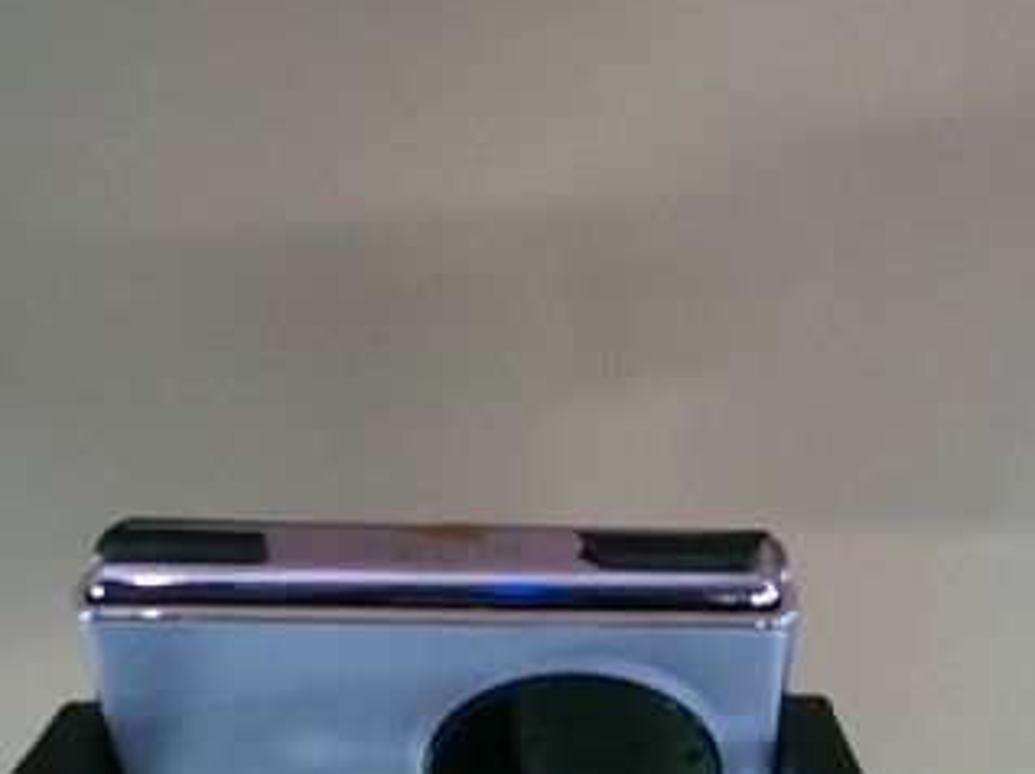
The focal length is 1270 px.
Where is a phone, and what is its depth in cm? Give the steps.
Location: (450, 765)
Edges: (125, 773), (769, 773)
Apparent span = 769 − 125 = 644 px
True span ≈ 7.0 cm
Distance = focal length × true span ÷ apparent span = 1270 × 7.0 ÷ 644 = 13.8 cm
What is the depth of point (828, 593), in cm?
28.1
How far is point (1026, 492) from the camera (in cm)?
26.2
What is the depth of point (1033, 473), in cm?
25.9
